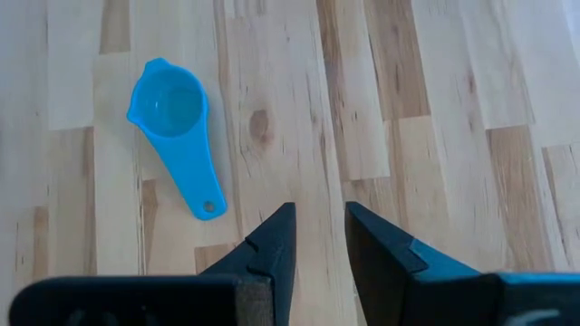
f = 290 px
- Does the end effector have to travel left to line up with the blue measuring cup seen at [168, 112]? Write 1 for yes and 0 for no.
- 1
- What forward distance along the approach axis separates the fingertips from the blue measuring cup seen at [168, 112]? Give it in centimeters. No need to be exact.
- roughly 16 cm
